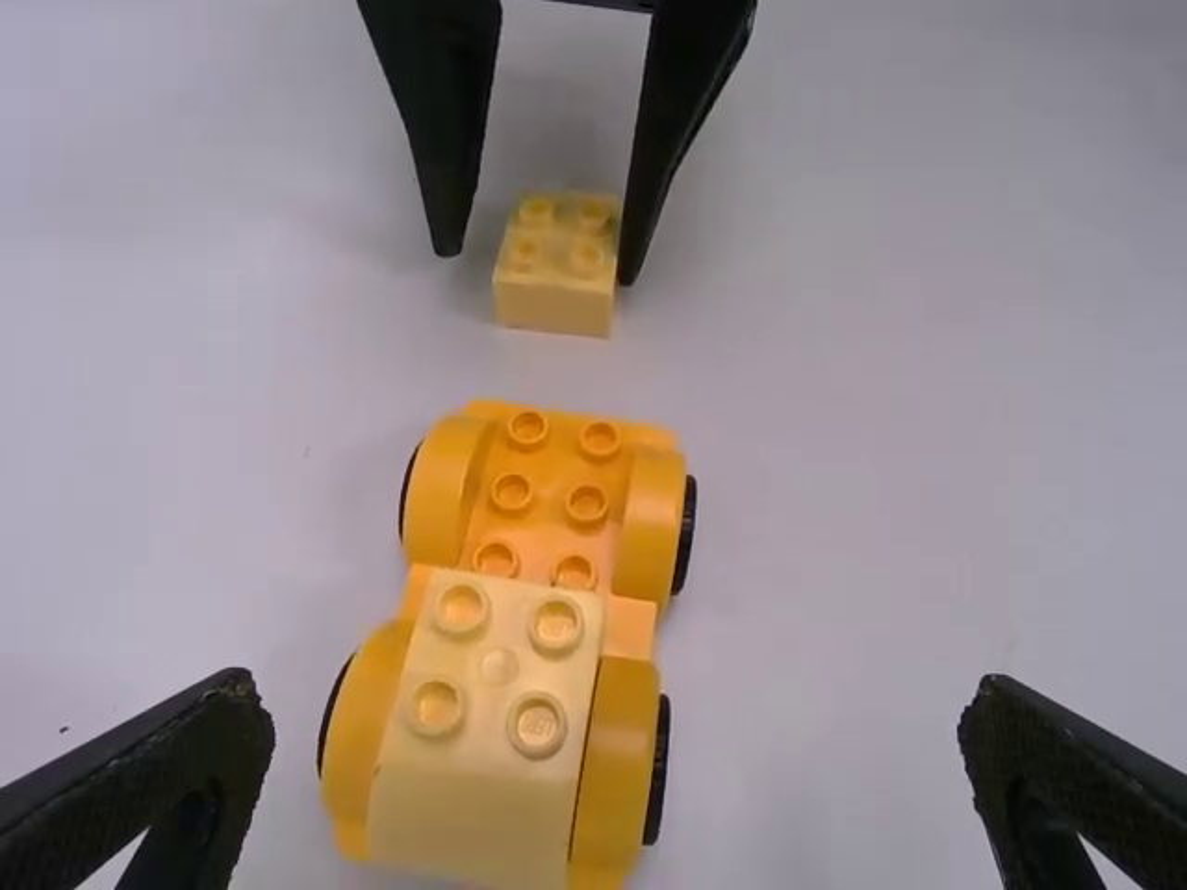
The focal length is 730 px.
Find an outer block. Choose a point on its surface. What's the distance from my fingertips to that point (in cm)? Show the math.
Where the fingertips would meet: at (613, 714), depth ≈ 9.5 cm
Outer block: at (485, 740), depth ≈ 11.3 cm
Ahead = object depth - fingertip depth = 11.3 - 9.5 = 1.8 cm
Right of the fingertips ≈ -2.0 cm
Down from the fingertips ≈ 1.1 cm
Distance = √(ahead² + right² + down²) = √(1.8² + (-2.0)² + 1.1²) = 2.9 cm
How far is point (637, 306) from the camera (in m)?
0.211
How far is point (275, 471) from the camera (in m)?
0.180
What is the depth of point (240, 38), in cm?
27.1
